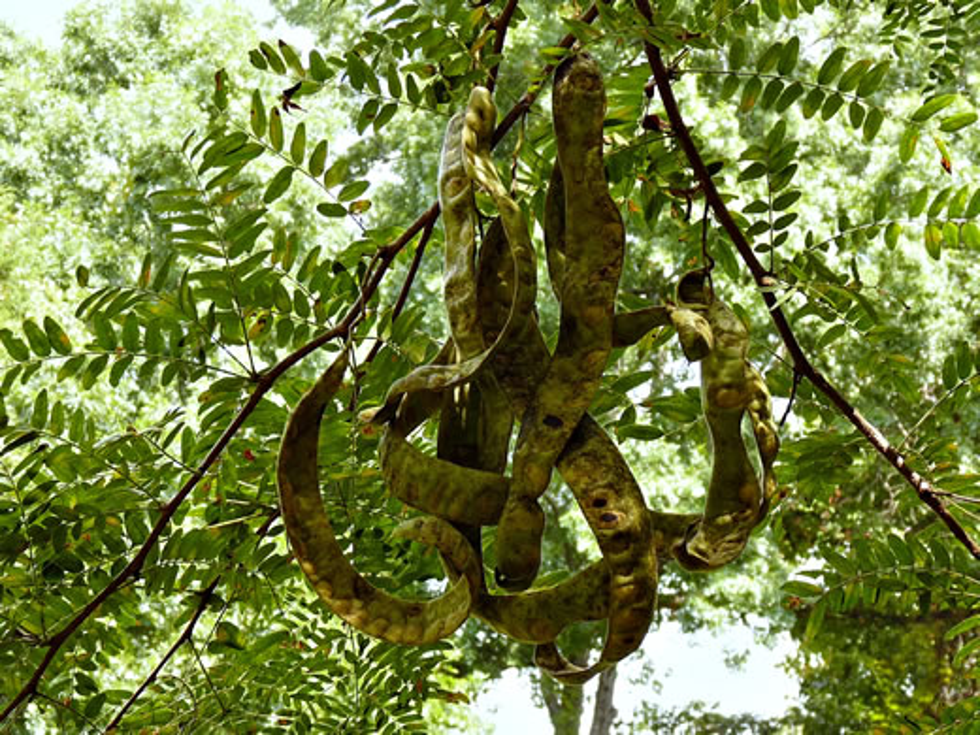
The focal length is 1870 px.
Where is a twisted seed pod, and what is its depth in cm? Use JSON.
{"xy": [577, 315], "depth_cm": 92.8}
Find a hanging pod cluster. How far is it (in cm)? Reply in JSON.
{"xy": [539, 406], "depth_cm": 92.6}
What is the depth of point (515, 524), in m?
0.929
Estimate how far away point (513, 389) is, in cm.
95.2
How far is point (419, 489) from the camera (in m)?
0.923
